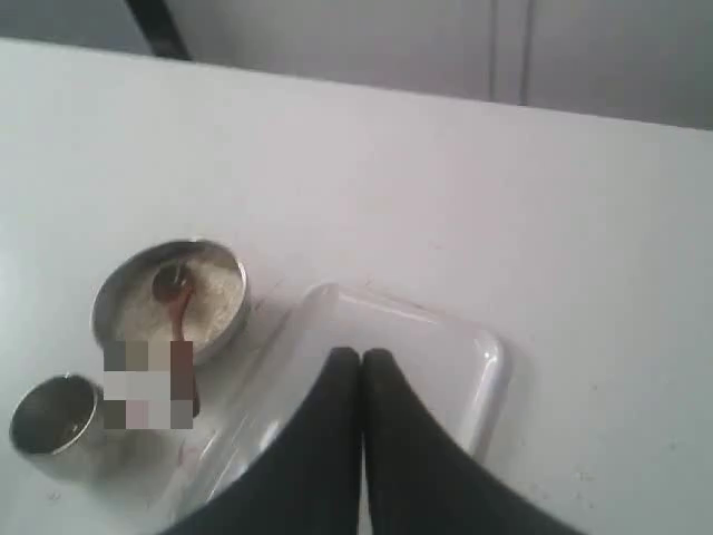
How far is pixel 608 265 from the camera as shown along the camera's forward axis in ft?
1.689

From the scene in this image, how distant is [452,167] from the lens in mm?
624

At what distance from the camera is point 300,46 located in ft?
3.632

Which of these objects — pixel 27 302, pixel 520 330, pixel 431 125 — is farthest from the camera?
pixel 431 125

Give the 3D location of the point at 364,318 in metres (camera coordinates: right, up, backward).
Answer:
(0.009, -0.070, -0.512)

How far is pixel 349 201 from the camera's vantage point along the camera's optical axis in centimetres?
61.2

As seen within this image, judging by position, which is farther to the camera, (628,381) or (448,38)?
(448,38)

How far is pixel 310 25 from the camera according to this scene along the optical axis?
3.469 ft

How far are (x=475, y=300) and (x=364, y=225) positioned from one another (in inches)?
5.73

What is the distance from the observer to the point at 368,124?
693 millimetres

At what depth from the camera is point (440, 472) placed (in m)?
0.071

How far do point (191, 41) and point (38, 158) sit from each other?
61.3cm

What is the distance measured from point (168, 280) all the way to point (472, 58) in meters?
0.650

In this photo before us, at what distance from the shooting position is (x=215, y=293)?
1.643 feet

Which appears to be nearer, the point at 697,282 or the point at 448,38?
the point at 697,282

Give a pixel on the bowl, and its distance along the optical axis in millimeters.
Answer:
[214, 312], 489 millimeters

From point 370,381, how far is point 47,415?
44.3 centimetres

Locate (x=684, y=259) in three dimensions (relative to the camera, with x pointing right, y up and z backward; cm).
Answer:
(30.2, -1.4, -50.8)
